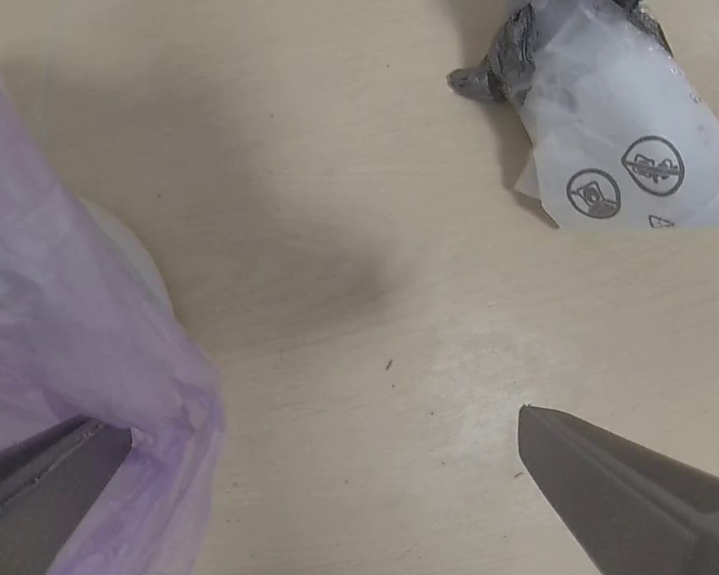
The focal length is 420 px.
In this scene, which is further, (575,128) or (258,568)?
(258,568)

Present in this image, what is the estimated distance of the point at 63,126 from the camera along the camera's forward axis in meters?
0.23

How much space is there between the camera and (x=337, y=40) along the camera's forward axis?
8.63 inches

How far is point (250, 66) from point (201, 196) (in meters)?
0.08

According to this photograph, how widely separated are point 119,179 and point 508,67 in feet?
0.74

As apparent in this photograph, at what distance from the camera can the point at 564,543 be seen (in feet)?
0.67

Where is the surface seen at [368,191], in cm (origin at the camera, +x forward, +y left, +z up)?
(21.6, -0.5, 4.9)

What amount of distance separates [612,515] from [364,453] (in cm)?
15.5

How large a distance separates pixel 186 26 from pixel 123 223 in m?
0.14

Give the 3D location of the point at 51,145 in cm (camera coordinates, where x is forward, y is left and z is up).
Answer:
(22.5, 20.4, 8.7)

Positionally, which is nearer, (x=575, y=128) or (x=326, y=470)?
(x=575, y=128)

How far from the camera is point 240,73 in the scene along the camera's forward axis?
8.71 inches

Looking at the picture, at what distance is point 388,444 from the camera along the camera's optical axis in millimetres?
210

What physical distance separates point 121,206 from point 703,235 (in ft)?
1.11

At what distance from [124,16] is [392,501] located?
0.34m

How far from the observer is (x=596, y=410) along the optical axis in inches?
8.12

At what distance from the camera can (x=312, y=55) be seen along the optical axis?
22.0 centimetres

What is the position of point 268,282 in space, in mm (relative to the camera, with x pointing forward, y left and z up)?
(217, 47, 2)

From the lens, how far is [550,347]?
0.685 feet

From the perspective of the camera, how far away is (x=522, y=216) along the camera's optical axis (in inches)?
8.33
